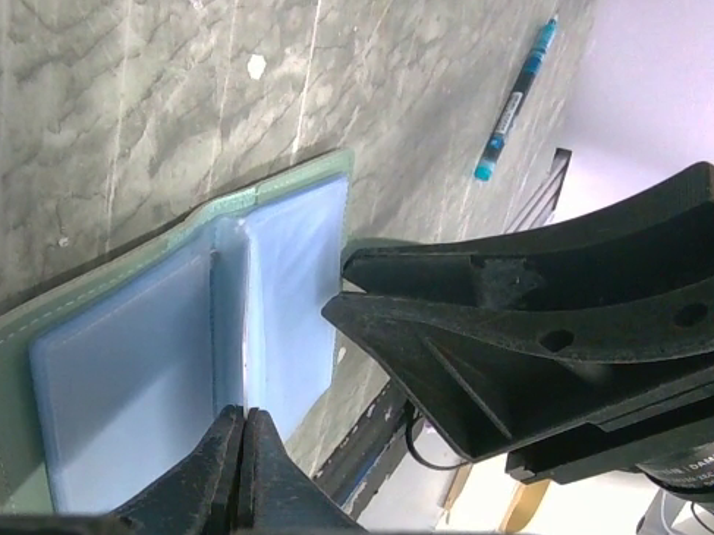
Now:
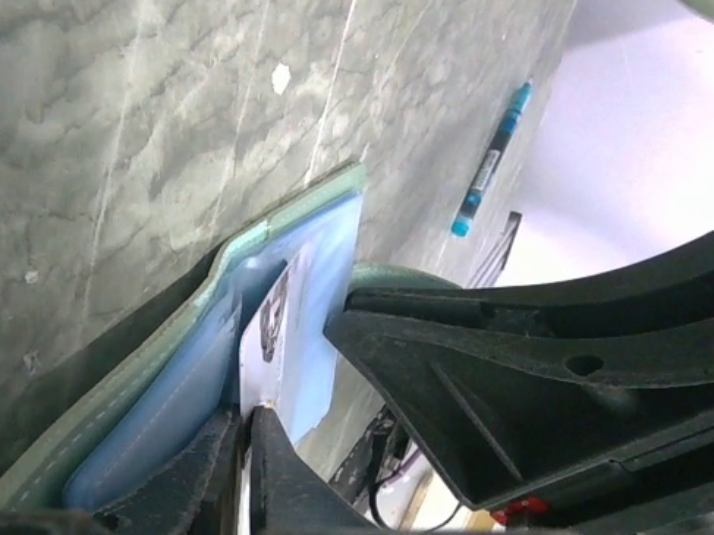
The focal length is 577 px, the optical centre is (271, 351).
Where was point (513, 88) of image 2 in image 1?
[536, 27]
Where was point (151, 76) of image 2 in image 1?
[140, 85]
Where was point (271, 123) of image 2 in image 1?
[252, 104]
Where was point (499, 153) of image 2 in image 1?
[522, 94]
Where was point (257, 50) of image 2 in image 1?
[230, 48]
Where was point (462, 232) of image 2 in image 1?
[486, 176]
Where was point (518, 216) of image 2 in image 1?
[567, 153]
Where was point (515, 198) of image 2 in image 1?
[561, 135]
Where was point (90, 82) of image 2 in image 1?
[92, 98]
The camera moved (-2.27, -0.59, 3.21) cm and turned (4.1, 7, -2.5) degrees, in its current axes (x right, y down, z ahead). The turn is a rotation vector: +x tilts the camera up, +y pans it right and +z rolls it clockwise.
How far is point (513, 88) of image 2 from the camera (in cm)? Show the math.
Same point in image 1: (536, 27)
Lens distortion: small
Corrected for the turn = (536, 27) rotated by (-4.1, -7, 2.5) degrees = (459, 102)
Parallax in x = 459 - 513 = -54 px
Pixels from centre = 459 - 271 = 188 px
Depth = (focal length * move right - pixels from centre * move ahead) / parallax = (577 * (-2.27) - 188 * 3.21) / (-54) = (-1309.79 - 603.48) / (-54) = -1913.27 / (-54) = 35.4 cm
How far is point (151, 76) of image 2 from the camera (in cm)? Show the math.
Same point in image 1: (140, 85)
Lens distortion: small
Corrected for the turn = (140, 85) rotated by (-4.1, -7, 2.5) degrees = (80, 119)
Parallax in x = 80 - 151 = -71 px
Pixels from centre = 80 - 271 = -191 px
Depth = (focal length * move right - pixels from centre * move ahead) / parallax = (577 * (-2.27) - (-191) * 3.21) / (-71) = (-1309.79 - (-613.11)) / (-71) = -696.68 / (-71) = 9.8 cm
